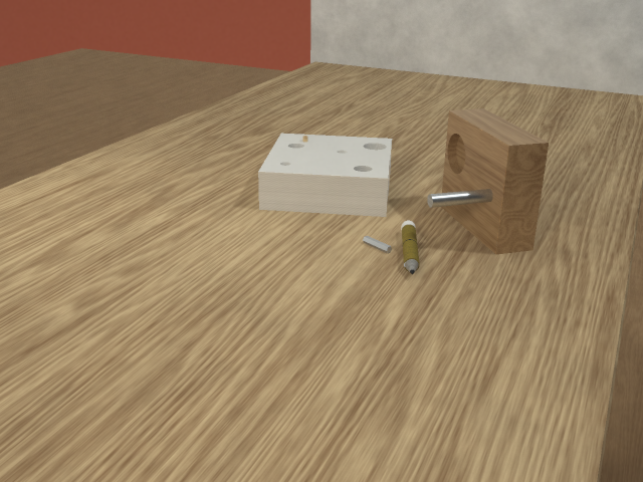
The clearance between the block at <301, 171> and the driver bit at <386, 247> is 2.9 inches.
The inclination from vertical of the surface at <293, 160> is 89°.
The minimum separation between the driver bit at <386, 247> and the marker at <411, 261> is 0.4 inches.
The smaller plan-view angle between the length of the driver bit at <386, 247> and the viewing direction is 42°.
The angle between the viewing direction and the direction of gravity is 66°.
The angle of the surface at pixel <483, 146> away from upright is 0°.
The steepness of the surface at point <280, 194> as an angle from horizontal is 90°.
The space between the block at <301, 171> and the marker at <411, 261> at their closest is 1.9 inches.
